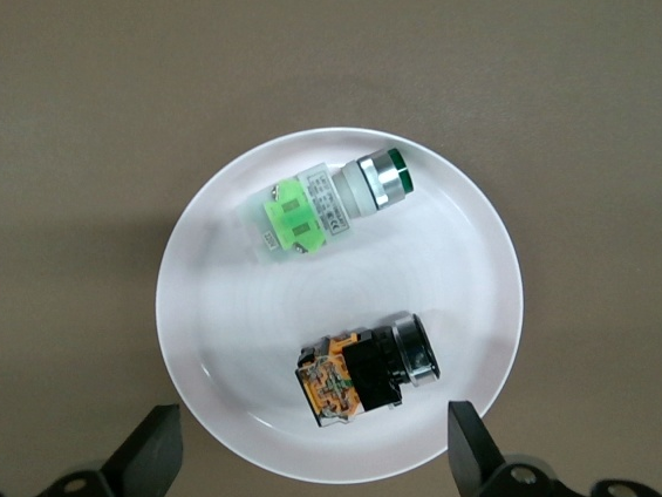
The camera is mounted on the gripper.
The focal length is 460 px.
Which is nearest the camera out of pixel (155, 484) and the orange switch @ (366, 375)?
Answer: Pixel (155, 484), it seems.
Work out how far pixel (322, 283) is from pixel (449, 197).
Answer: ~3.1 inches
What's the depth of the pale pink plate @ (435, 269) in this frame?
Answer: Around 9.5 inches.
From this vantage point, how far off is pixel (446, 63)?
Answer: It's roughly 9.0 inches from the lens.
